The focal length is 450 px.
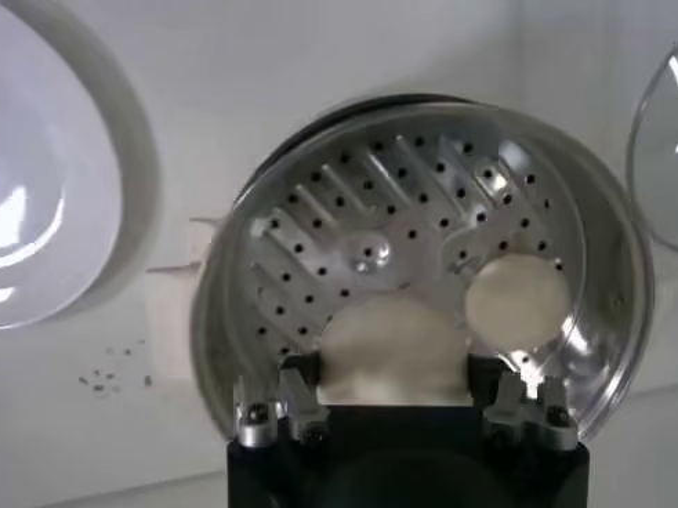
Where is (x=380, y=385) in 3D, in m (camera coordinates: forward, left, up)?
(0.211, -0.020, -0.062)

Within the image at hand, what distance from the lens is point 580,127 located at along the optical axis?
0.46 meters

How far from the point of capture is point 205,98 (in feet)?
1.41

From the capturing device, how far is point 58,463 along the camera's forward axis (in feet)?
1.87

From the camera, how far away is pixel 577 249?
340mm

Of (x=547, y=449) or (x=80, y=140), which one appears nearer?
(x=547, y=449)

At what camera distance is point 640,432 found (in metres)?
0.53

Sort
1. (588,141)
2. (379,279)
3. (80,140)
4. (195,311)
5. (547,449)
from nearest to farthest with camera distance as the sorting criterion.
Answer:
(547,449), (195,311), (379,279), (80,140), (588,141)

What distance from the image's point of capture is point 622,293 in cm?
30.6

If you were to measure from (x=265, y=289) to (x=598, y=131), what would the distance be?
0.38 metres

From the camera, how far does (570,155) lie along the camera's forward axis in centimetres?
24.5

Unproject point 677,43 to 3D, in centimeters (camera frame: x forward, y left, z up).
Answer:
(43.3, -34.4, 21.4)

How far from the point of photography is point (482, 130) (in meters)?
0.31

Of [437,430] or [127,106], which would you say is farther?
[127,106]

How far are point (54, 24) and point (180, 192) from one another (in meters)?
0.17

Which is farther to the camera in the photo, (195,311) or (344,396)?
(195,311)

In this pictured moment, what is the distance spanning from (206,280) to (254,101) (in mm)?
229

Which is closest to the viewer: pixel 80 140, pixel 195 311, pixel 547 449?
pixel 547 449

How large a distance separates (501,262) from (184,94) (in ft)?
1.05

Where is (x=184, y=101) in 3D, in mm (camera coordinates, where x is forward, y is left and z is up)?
(430, 143, 141)

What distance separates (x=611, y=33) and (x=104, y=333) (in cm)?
61.5

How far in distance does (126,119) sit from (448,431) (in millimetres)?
413

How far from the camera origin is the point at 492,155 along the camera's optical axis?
1.034 feet
